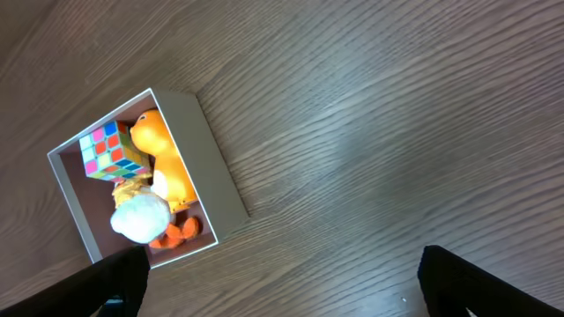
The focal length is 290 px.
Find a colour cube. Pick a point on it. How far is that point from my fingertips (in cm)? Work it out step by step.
Where the fingertips would meet: pixel (278, 262), depth ≈ 9.5 cm
Colour cube: pixel (116, 162), depth ≈ 36.2 cm
Ahead = object depth − fingertip depth = 36.2 − 9.5 = 26.7 cm
Right of the fingertips ≈ -20.7 cm
Down from the fingertips ≈ -2.8 cm
Total distance = √(ahead² + right² + down²) = √(26.7² + (-20.7)² + (-2.8)²) = 33.9 cm
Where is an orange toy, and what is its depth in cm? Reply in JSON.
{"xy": [173, 187], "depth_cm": 34.9}
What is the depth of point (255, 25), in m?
0.37
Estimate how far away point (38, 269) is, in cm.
54.4
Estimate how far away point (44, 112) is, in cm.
49.6
